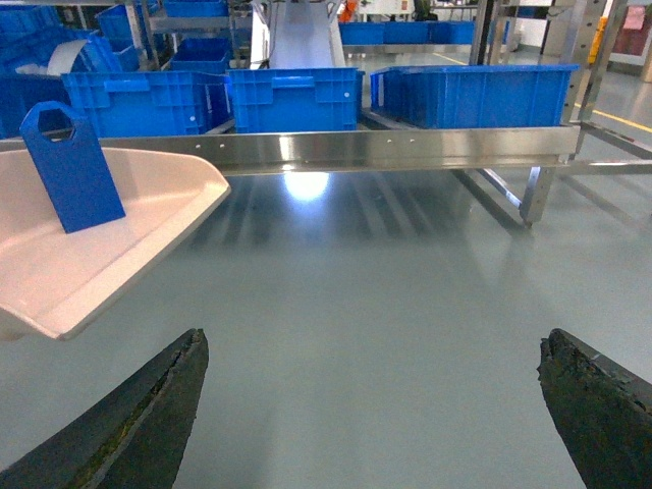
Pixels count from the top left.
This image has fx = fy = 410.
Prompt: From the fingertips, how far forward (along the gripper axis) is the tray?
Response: approximately 25.7 cm

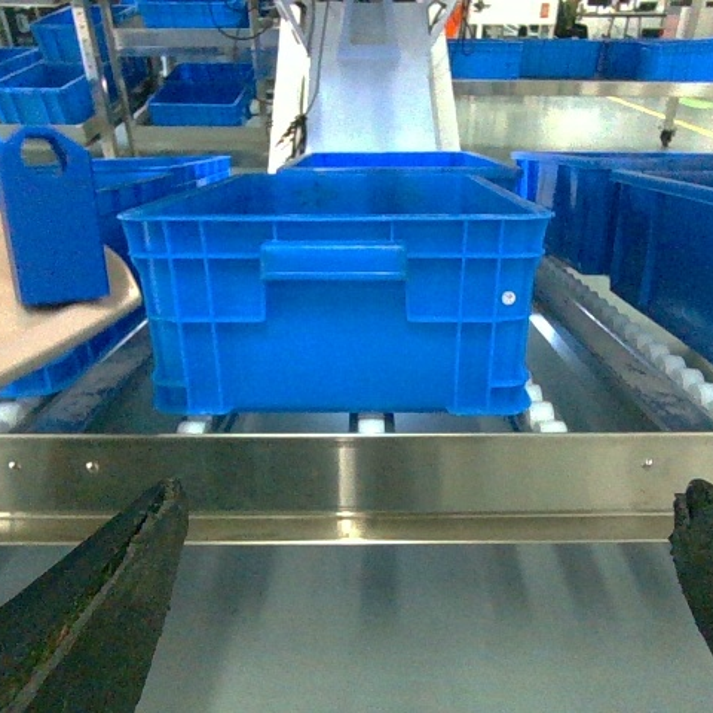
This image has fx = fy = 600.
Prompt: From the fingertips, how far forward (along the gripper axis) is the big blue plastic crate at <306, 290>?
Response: approximately 34.2 cm

